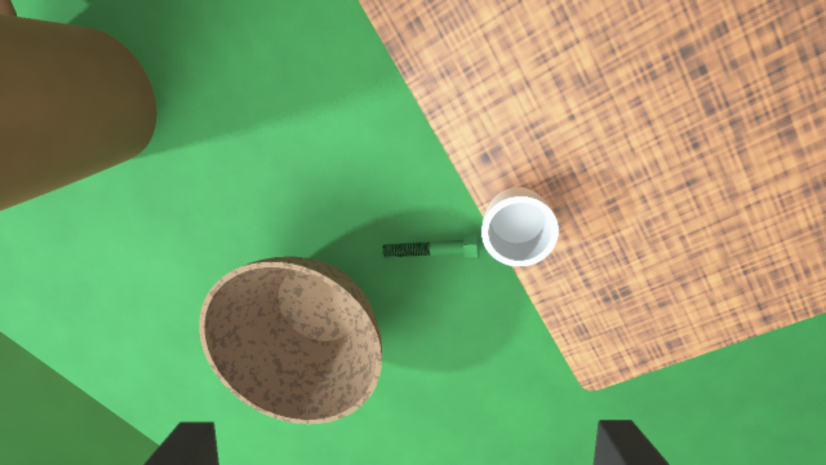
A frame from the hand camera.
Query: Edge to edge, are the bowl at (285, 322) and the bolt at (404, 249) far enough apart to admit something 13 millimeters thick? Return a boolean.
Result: true
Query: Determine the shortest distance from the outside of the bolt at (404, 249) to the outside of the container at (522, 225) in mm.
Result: ~7 millimeters
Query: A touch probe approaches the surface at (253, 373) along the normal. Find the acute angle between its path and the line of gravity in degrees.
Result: ~69 deg
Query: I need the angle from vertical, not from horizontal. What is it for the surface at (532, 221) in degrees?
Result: ~90 deg
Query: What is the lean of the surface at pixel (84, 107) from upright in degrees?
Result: ~3 deg
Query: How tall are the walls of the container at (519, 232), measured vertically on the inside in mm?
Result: ~19 millimeters
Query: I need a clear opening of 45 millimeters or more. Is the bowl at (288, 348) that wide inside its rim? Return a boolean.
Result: true
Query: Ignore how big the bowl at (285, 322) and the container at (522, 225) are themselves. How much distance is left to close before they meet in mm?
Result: ~66 millimeters
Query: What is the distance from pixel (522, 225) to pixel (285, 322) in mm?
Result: ~157 millimeters
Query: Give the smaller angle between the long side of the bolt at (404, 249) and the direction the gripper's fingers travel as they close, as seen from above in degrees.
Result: ~7 deg
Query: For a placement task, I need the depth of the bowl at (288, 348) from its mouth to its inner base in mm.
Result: ~45 millimeters
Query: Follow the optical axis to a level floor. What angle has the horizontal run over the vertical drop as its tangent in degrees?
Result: ~23 deg
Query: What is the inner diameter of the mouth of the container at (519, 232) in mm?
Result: ~30 millimeters
